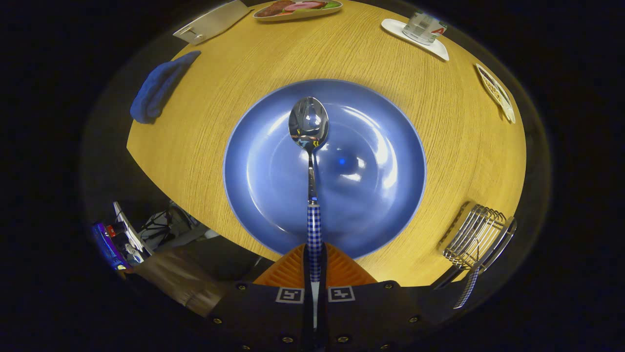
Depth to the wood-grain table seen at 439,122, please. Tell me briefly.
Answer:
0.145 m.
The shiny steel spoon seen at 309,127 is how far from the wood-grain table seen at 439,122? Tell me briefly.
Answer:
About 0.167 m apart.
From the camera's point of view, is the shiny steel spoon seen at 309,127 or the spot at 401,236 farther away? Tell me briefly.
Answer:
The spot at 401,236 lies farther out.
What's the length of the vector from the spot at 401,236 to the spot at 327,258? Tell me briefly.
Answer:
Roughly 0.116 m in a straight line.
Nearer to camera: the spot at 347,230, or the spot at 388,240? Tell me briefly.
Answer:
The spot at 388,240 sits closer.
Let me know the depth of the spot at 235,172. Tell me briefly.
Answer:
0.143 m, roughly.
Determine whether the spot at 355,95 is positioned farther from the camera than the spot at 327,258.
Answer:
yes
